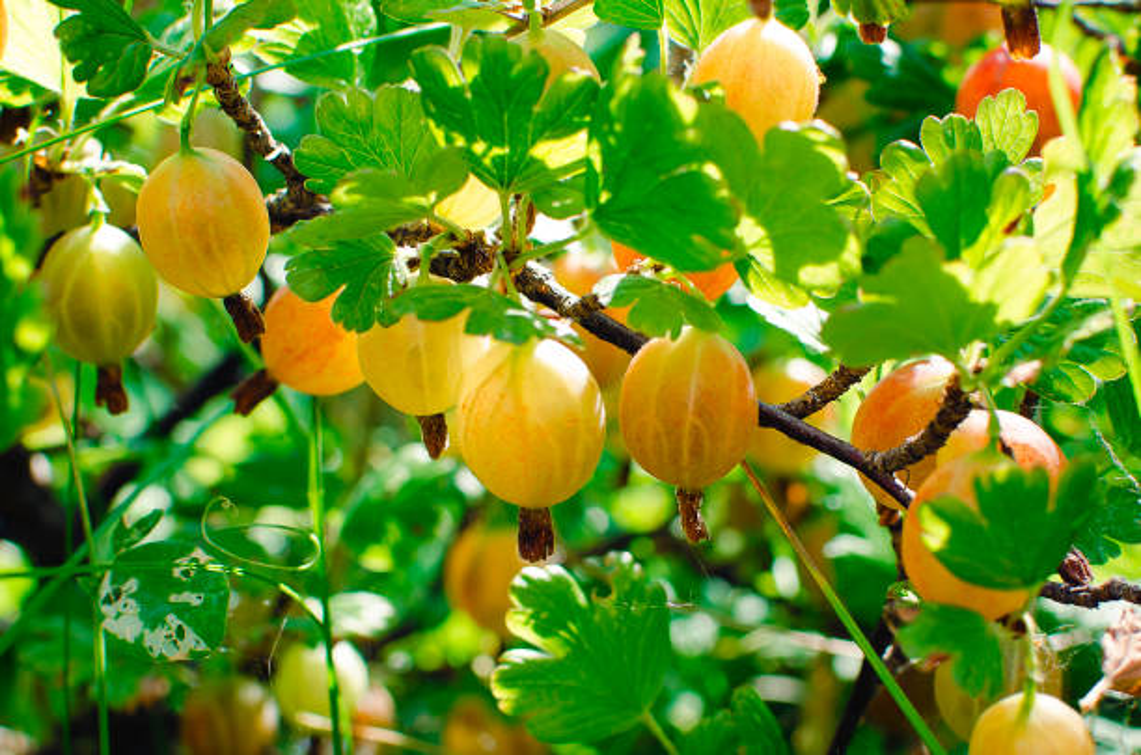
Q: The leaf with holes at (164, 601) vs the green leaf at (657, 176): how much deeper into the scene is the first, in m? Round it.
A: 0.05
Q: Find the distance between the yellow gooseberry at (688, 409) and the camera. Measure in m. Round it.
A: 0.21
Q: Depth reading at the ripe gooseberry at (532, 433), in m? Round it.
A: 0.20
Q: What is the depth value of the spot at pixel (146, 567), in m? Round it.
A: 0.24
